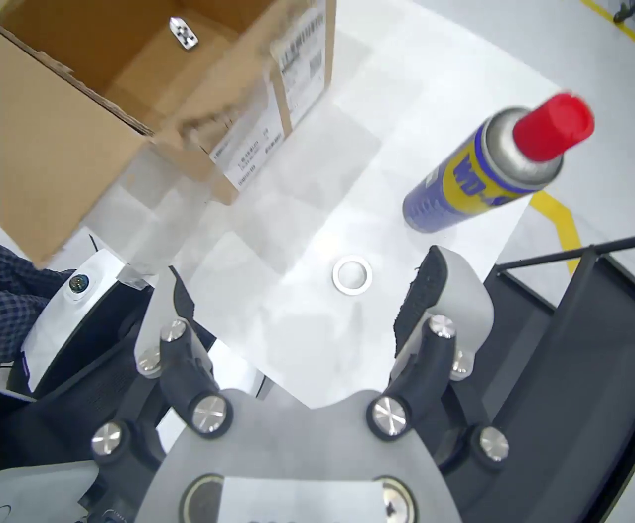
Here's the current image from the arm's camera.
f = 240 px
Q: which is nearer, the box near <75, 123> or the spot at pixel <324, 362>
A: The box near <75, 123> is closest.
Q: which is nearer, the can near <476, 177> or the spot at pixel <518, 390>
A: The can near <476, 177> is closest.
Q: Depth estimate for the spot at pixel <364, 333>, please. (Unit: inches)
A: About 12 in.
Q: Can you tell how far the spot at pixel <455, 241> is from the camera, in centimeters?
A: Somewhere near 30 cm.
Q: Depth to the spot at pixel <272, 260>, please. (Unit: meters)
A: Roughly 0.32 m from the viewpoint.
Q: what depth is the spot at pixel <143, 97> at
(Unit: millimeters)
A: Roughly 350 mm from the viewpoint.
